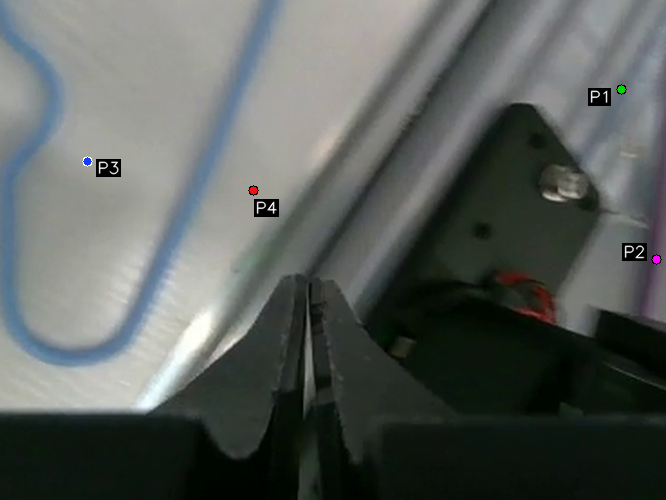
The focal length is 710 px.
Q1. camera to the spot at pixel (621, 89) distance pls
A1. Around 0.288 metres

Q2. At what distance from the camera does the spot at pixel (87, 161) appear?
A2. Around 0.177 metres

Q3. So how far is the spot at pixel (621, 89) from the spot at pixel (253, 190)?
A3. Around 0.172 metres

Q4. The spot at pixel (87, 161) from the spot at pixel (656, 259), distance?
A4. Around 0.260 metres

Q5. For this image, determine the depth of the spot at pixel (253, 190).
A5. Around 0.205 metres

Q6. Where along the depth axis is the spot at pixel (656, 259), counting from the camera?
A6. Around 0.325 metres

